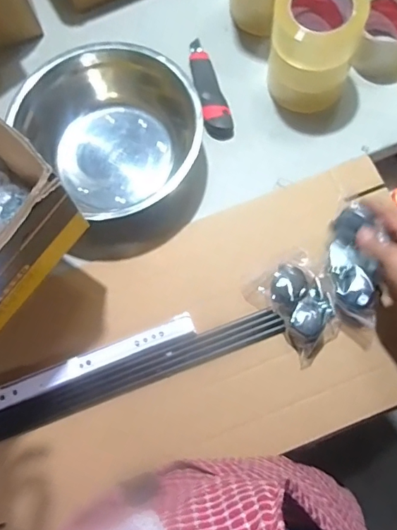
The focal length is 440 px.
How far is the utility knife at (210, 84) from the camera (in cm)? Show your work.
Edges: (196, 38), (223, 141)
Actual size parallel to the image plane ≈ 15.4 cm
Size in the image = √((223 − 196)² + (141 − 38)²) = 106 px
Distance from the camera = focal length × actual size / size in the image = 440 × 15.4 / 106 = 63.9 cm
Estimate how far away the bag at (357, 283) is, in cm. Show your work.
Edges: (354, 201), (364, 348)
Actual size parallel to the image plane ≈ 18.1 cm
Size in the image = √((364 − 354)² + (348 − 201)²) = 147 px
Distance from the camera = focal length × actual size / size in the image = 440 × 18.1 / 147 = 54.2 cm
